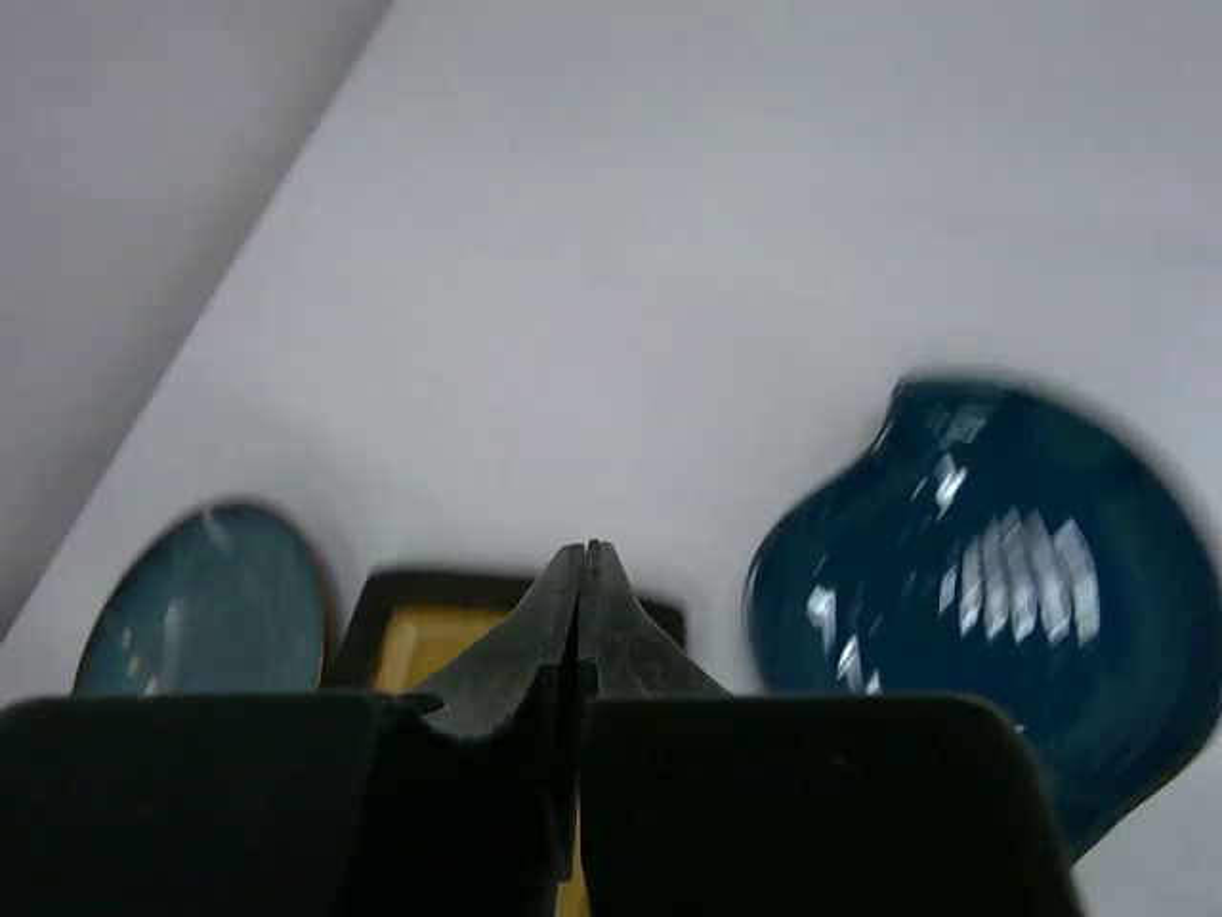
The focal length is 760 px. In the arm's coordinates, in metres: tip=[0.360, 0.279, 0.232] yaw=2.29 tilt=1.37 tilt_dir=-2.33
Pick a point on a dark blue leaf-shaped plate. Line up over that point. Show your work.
Dark blue leaf-shaped plate: pixel (999, 554)
Going straight down, the gripper lands at: (812, 710)
Offset right in the picture ≈ 0.082 m
Offset up in the picture ≈ 0.047 m
Picture right, in the arm's axes = (cos(yaw), sin(yaw)) = (cos(2.29), sin(2.29)) = (-0.659, 0.752)
Picture up, in the arm's axes = (-sin(yaw), cos(yaw)) = (-0.752, -0.659)
Move = offset right × picture right + offset up × picture up = 0.082 × (-0.659, 0.752) + 0.047 × (-0.752, -0.659) = (-0.089, 0.031) m
Target = tip + move = (0.360, 0.279) + (-0.089, 0.031) = (0.271, 0.310) m
Length of the move = √((-0.089)² + 0.031²) = 0.094 m
Lined up to begin with (within 0.02 m)? 0.094 ≥ 0.02, so no
